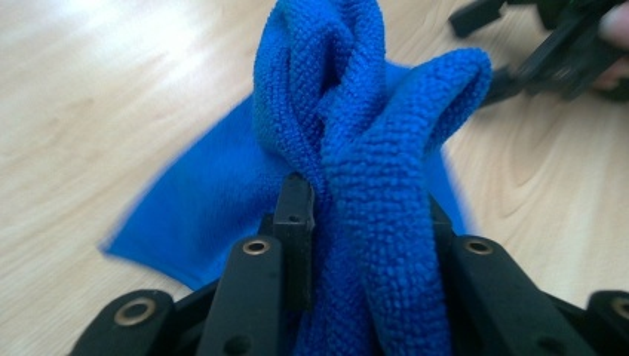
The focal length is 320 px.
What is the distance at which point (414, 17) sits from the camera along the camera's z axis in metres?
0.314

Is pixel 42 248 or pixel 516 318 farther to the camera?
pixel 42 248

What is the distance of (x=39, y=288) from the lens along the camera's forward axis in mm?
162

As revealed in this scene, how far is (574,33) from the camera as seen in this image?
196 mm

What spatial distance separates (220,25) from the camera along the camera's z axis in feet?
0.942

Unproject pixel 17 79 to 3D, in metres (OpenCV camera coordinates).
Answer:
(-0.222, -0.074, 0.238)

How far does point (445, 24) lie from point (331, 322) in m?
0.320

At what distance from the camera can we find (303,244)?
78 mm

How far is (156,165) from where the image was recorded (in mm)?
205

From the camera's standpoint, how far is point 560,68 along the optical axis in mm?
202

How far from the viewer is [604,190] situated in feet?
0.712

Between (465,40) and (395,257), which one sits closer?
(395,257)

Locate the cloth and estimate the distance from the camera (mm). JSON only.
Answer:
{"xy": [371, 171], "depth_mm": 70}

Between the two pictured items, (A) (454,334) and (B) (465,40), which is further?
(B) (465,40)

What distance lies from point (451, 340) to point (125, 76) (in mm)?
274

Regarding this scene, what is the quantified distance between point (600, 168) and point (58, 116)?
38.3 centimetres

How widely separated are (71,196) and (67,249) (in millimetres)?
34

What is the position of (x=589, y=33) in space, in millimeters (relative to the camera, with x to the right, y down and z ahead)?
(166, -87, 193)
